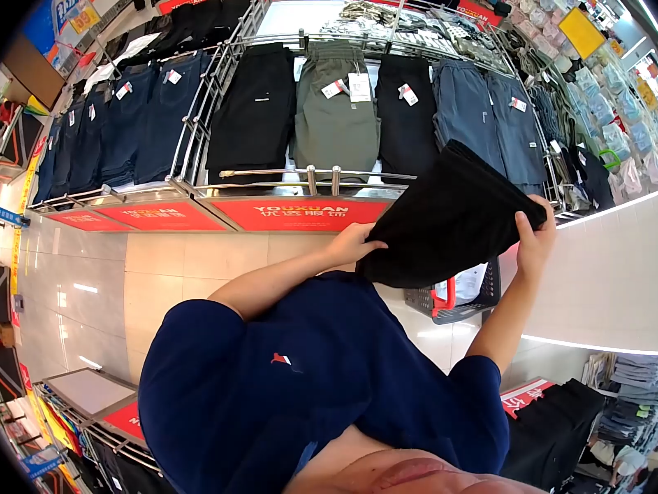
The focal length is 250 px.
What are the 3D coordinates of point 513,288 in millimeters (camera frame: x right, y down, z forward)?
(305, 69, 335)

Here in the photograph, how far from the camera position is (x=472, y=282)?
41.89 inches

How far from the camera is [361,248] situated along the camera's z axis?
50.3 centimetres

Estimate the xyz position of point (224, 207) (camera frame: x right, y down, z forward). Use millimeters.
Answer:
(-436, -165, 986)

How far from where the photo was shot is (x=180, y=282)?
1.421m

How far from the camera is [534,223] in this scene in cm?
26.9

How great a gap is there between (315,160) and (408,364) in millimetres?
635

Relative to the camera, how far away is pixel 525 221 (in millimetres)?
275

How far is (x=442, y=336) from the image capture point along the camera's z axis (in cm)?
147.2

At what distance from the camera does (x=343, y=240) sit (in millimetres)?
490

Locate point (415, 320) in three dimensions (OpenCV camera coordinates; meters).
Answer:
(0.570, 0.489, 1.563)

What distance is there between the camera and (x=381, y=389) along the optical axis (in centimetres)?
24.2

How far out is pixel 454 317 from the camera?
0.977m
